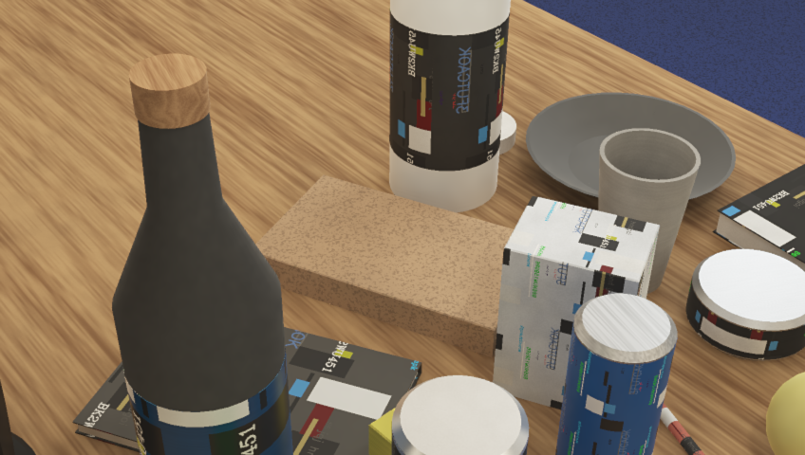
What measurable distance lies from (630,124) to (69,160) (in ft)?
1.57

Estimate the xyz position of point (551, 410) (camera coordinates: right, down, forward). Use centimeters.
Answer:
(9.4, 11.6, 70.4)

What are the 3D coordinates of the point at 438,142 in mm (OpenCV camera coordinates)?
(27, -64, 835)

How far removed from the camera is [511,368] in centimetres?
70.0

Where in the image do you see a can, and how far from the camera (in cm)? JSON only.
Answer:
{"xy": [748, 304], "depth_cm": 73.5}

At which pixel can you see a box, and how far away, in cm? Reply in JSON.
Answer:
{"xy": [392, 261], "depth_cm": 78.3}

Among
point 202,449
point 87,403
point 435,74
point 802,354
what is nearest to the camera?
point 202,449

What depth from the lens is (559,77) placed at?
105.2cm

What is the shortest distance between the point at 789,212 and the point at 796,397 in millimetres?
245

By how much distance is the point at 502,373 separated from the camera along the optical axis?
0.70 m

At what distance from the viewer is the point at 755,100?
9.201ft

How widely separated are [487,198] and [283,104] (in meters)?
0.23

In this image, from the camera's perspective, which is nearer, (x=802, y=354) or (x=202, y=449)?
(x=202, y=449)

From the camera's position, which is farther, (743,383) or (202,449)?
(743,383)

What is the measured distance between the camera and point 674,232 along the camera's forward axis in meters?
0.77

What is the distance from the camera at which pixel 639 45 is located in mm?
3038

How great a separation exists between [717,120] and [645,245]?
382 millimetres

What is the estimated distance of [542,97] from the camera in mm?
1022

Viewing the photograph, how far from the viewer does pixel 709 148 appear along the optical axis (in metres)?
0.92
